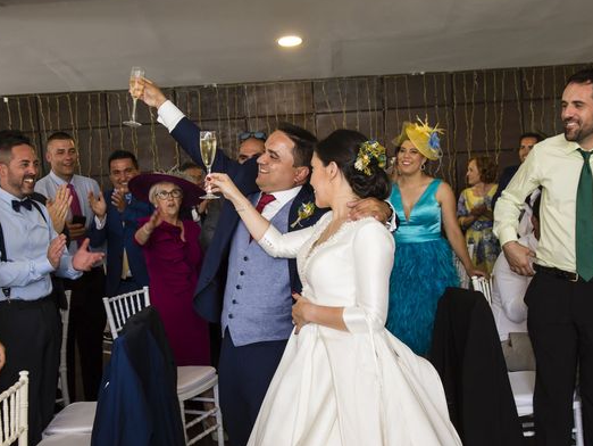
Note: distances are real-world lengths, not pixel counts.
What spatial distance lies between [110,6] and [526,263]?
330 centimetres

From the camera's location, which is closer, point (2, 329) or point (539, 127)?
point (2, 329)

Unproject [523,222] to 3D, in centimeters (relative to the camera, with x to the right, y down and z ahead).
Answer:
(128, 0, 390)

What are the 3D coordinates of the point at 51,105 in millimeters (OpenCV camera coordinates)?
(-2971, -1427, 8158)

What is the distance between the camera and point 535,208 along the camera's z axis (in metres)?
3.50

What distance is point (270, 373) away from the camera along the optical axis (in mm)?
2627

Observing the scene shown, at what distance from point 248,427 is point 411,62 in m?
5.54

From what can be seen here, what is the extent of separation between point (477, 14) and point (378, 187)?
3679 mm

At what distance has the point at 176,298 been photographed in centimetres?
418

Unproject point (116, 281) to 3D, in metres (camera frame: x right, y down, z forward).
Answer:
(-1.25, 0.40, 4.67)

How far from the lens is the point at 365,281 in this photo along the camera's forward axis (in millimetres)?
2058

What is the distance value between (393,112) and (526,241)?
15.1 ft

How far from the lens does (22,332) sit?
309cm

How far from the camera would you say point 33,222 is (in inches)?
128

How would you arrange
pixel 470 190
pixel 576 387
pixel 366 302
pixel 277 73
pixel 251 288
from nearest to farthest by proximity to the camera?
1. pixel 366 302
2. pixel 251 288
3. pixel 576 387
4. pixel 470 190
5. pixel 277 73

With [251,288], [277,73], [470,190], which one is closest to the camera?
[251,288]

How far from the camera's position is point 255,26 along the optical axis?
18.0 feet

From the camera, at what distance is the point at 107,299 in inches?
152

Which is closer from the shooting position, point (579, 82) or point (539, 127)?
point (579, 82)

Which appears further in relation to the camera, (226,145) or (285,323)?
(226,145)

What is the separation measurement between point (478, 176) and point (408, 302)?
10.9 ft

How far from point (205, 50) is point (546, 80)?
4.17m

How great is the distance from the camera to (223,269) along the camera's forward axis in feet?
9.30
